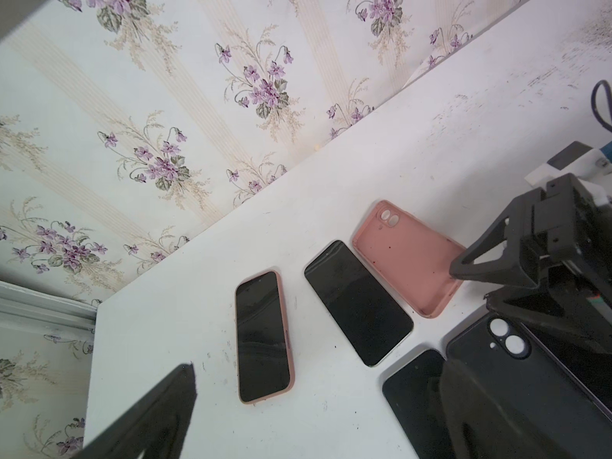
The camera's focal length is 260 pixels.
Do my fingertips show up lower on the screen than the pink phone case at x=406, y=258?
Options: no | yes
yes
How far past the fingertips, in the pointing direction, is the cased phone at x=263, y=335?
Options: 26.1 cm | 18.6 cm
18.6 cm
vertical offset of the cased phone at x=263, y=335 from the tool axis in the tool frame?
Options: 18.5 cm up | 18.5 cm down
18.5 cm down
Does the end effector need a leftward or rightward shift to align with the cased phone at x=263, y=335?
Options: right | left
left
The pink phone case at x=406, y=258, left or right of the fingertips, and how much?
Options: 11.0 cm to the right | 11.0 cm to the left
11.0 cm to the right
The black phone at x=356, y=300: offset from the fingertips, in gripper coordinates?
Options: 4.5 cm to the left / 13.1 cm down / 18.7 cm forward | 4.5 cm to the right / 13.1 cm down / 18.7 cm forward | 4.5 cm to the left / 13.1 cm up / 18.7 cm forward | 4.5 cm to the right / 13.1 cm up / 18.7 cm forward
4.5 cm to the right / 13.1 cm down / 18.7 cm forward
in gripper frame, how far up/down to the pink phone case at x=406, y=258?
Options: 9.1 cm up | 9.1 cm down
9.1 cm down
